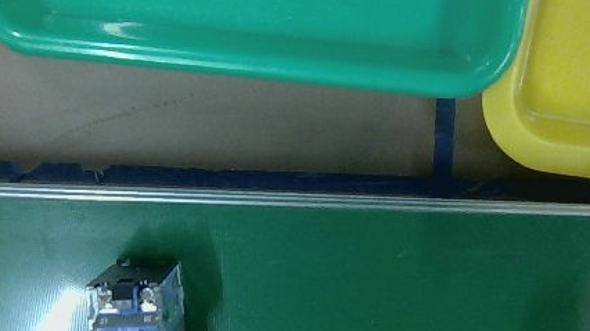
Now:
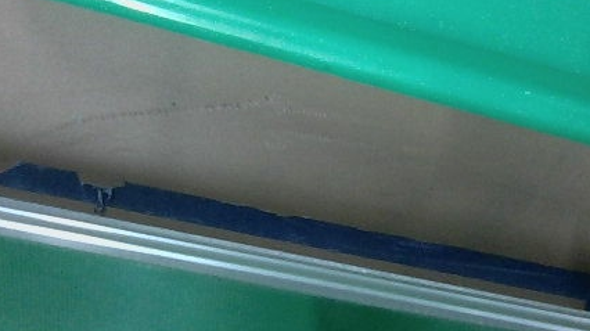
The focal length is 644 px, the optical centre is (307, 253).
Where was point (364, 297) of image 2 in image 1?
[250, 204]
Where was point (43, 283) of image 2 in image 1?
[65, 225]
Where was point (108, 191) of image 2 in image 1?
[101, 172]
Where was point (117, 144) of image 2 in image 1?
[101, 141]
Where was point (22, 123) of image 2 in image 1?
[39, 137]
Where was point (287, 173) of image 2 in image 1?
[214, 142]
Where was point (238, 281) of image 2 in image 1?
[176, 207]
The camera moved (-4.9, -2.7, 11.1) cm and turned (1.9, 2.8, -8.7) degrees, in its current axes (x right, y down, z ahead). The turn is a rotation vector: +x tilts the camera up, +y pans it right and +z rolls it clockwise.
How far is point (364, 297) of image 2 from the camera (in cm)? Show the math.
Same point in image 1: (250, 204)
Lens distortion: small
Corrected for the turn = (250, 204) rotated by (-1.9, -2.8, 8.7) degrees = (225, 215)
Disparity in x = 225 - 364 = -139 px
Pixels from centre = 225 - 307 = -82 px
Depth = (focal length * move right - pixels from centre * move ahead) / disparity = (644 * (-4.9) - (-82) * 11.1) / (-139) = (-3155.6 - (-910.2)) / (-139) = -2245.4 / (-139) = 16.2 cm
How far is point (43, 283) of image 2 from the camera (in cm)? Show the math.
Same point in image 1: (65, 225)
Lens distortion: small
Corrected for the turn = (65, 225) rotated by (-1.9, -2.8, 8.7) degrees = (35, 207)
Disparity in y = 207 - 283 = -76 px
Pixels from centre = 207 - 253 = -46 px
Depth = (focal length * move down - pixels from centre * move ahead) / disparity = (644 * (-2.7) - (-46) * 11.1) / (-76) = (-1738.8 - (-510.6)) / (-76) = -1228.2 / (-76) = 16.2 cm
